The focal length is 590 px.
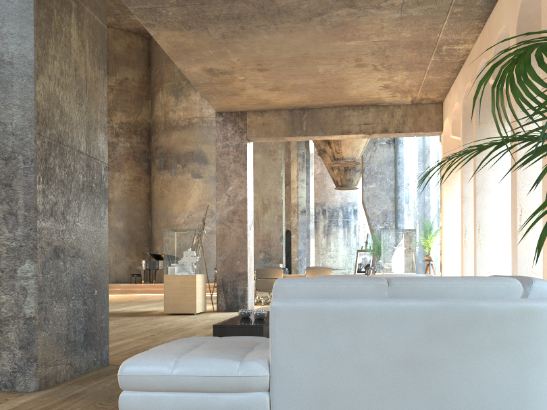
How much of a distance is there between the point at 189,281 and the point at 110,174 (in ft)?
56.1

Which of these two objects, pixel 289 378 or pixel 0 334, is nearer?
pixel 289 378

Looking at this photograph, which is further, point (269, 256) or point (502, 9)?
point (269, 256)

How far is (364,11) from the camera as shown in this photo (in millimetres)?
7381

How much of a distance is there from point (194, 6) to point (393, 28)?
8.32 feet

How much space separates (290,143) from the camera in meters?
25.7

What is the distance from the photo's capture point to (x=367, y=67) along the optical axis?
30.5 feet

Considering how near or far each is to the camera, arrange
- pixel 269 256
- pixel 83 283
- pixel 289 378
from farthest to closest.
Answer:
1. pixel 269 256
2. pixel 83 283
3. pixel 289 378

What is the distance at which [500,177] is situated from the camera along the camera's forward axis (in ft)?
26.6

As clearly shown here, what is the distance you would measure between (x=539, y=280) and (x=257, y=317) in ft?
8.30

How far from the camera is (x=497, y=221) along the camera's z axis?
26.4ft

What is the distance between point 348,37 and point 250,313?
470cm

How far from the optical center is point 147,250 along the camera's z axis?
1068 inches

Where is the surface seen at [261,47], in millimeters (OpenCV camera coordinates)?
(-171, -2147, 8472)

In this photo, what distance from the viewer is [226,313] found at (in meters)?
10.7

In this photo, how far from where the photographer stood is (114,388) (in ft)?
12.2

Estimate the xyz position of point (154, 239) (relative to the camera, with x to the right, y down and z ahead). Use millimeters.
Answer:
(-5342, 1570, 26612)

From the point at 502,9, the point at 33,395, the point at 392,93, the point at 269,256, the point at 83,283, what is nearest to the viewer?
the point at 33,395

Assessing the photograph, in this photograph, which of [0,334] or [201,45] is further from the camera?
[201,45]

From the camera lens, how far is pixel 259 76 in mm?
9666

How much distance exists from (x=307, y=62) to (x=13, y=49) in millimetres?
5698

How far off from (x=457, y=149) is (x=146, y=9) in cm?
632

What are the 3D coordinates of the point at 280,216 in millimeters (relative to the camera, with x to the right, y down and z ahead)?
(219, 376, 18370)
